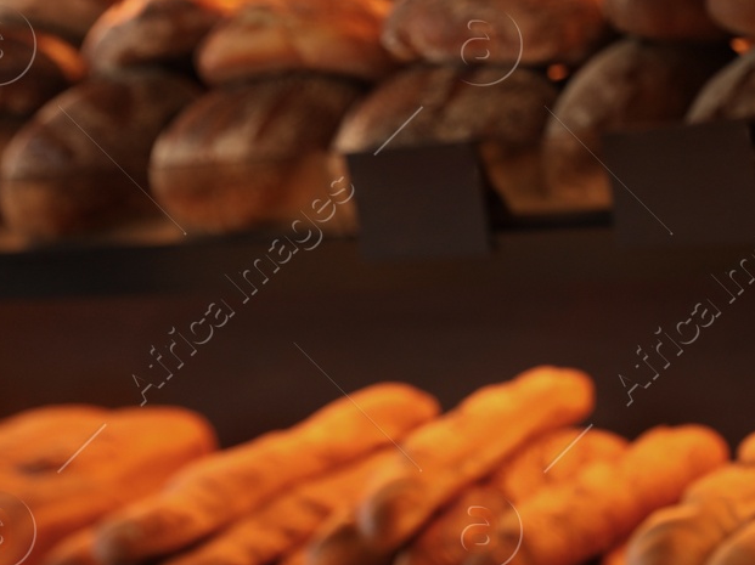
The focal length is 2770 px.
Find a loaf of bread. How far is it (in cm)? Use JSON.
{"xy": [258, 473], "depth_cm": 265.6}
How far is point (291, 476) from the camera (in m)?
2.670
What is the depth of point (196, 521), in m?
2.562
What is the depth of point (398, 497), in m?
2.439
